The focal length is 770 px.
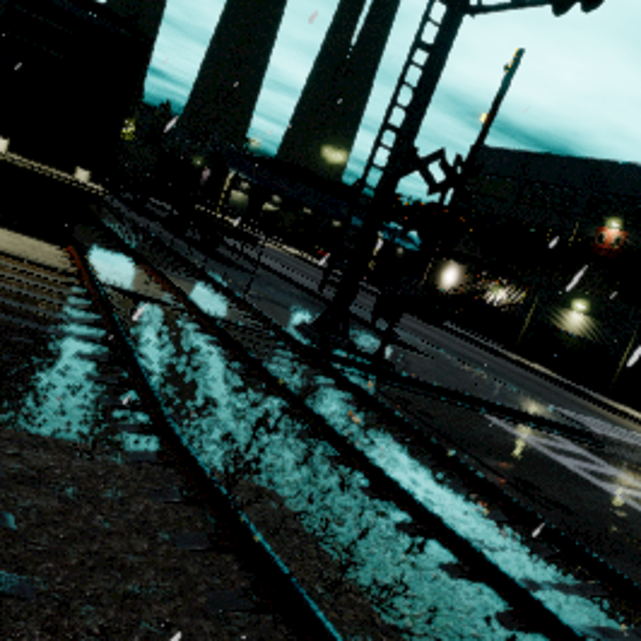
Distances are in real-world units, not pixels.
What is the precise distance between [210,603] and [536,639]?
2859mm

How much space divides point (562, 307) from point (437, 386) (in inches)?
1135

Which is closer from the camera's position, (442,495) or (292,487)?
(292,487)

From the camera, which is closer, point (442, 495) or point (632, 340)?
point (442, 495)

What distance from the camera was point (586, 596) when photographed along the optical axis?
7.61 meters

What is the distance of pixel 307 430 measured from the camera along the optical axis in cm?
980

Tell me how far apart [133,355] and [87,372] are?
0.69m

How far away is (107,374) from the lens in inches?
365

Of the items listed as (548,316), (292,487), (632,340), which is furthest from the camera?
(548,316)

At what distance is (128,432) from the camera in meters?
7.58

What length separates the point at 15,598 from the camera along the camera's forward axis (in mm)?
4168

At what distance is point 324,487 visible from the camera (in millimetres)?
8061

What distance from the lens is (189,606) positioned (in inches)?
187

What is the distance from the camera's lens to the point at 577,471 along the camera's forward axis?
15.9m

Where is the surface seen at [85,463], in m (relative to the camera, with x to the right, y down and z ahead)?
(-1.95, 1.22, 6.43)

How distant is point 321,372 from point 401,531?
6.93 metres

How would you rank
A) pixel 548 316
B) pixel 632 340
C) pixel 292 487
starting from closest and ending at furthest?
pixel 292 487 < pixel 632 340 < pixel 548 316

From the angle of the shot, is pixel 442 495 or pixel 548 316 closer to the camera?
pixel 442 495

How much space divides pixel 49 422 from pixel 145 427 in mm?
947

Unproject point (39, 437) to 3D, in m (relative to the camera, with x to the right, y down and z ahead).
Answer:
(-2.40, 1.03, 6.64)

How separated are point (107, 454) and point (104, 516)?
4.28ft

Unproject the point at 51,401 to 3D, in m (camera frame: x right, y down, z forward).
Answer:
(-2.64, 0.83, 7.66)

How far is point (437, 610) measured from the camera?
6.03 meters
